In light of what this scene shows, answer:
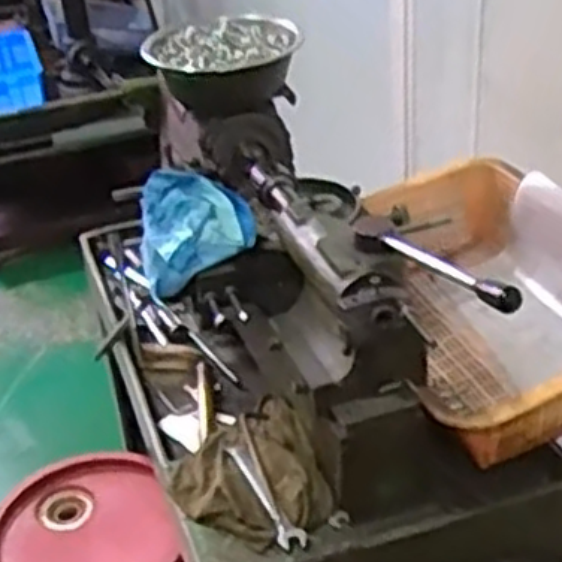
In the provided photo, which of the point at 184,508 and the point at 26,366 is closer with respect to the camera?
the point at 184,508

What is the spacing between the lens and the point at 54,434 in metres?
2.330

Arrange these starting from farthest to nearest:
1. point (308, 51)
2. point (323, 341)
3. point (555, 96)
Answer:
point (308, 51), point (555, 96), point (323, 341)

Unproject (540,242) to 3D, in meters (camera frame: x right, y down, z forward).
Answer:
(0.299, -0.043, 1.131)

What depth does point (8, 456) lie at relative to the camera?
228.9 cm

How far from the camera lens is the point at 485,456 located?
919 mm

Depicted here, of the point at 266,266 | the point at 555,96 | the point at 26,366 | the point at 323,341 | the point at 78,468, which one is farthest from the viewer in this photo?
the point at 26,366

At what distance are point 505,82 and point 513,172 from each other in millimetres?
218

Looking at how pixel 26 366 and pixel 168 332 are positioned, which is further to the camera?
pixel 26 366

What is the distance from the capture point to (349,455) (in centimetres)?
86.8

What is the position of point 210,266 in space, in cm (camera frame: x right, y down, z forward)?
(-7.0, -1.4, 95.9)

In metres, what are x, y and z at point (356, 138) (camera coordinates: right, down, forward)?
(0.200, -0.377, 2.602)

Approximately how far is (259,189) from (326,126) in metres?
1.649

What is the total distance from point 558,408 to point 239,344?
407mm

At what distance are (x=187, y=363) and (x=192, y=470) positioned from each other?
23.3 centimetres

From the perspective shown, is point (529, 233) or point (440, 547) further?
point (529, 233)

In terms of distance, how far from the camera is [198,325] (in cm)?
124.5

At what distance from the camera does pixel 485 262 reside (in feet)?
3.983

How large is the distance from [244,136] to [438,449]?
413mm

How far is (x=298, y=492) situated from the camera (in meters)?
0.884

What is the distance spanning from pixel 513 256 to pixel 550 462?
0.306m

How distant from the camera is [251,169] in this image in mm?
1042

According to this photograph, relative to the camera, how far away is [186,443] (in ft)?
3.492
